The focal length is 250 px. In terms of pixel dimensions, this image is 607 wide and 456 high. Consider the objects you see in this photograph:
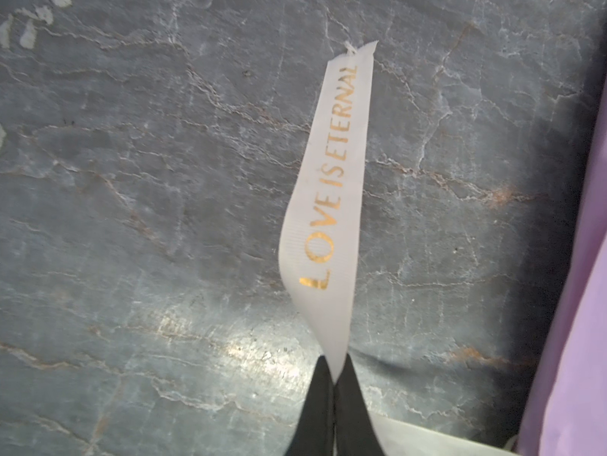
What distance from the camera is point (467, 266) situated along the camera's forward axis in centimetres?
15.7

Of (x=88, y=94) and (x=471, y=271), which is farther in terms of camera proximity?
(x=471, y=271)

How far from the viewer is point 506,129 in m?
0.15

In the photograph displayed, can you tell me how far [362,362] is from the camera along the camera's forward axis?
155mm

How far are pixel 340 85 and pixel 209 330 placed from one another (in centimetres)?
14.6

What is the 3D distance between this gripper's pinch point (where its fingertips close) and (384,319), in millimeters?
73

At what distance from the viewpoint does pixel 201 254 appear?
14.3cm

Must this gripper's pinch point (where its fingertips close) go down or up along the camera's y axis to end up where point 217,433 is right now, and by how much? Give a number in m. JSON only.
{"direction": "down", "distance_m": 0.058}

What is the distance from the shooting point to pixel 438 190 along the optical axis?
15.2cm

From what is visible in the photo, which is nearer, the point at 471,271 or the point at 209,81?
the point at 209,81

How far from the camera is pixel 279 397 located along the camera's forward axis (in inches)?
5.98

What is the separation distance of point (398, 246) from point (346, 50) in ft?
0.36

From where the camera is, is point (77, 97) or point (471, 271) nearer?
point (77, 97)

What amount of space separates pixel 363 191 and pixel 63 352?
0.17 m

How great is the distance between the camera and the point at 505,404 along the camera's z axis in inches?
6.56

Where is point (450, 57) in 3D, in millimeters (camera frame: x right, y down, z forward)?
(90, -98, 147)

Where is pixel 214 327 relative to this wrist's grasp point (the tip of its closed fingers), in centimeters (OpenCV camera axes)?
(-5.6, 0.1, 5.1)

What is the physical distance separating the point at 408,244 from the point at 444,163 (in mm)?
52

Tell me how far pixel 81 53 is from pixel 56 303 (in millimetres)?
113

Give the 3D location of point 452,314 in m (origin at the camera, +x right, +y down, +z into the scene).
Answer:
(0.097, 0.052, 0.158)

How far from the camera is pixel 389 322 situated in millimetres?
155

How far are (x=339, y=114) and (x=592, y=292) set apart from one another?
0.17m

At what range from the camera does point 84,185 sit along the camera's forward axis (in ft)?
0.45

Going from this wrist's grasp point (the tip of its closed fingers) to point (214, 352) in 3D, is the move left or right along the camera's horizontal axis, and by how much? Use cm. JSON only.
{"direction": "left", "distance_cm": 5.7}

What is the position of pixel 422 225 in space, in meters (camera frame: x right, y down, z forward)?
(0.074, -0.001, 0.153)
